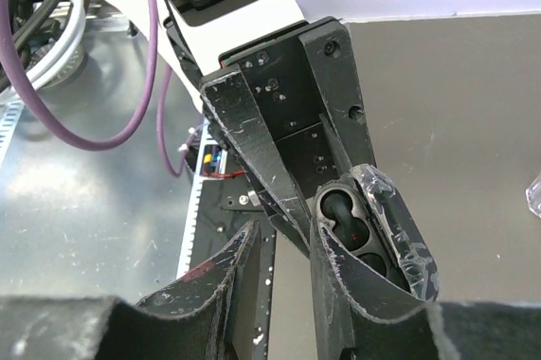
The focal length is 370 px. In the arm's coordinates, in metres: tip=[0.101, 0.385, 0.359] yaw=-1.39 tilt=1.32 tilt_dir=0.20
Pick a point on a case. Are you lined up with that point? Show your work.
Case: pixel (363, 239)
Spot straight below the gripper: (311, 315)
Offset right in the image ≈ 0.033 m
Offset up in the image ≈ 0.000 m
Image right, in the arm's axes = (cos(yaw), sin(yaw)) = (cos(-1.39), sin(-1.39)) = (0.180, -0.984)
Image up, in the arm's axes = (-sin(yaw), cos(yaw)) = (0.984, 0.180)
Move = offset right × image right + offset up × image up = 0.033 × (0.180, -0.984) + 0.000 × (0.984, 0.180) = (0.006, -0.032) m
New position = tip + move = (0.101, 0.385) + (0.006, -0.032) = (0.107, 0.353) m
Distance to move = √(0.006² + (-0.032)²) = 0.033 m
Lined up (within 0.02 m)? 0.033 ≥ 0.02, so no
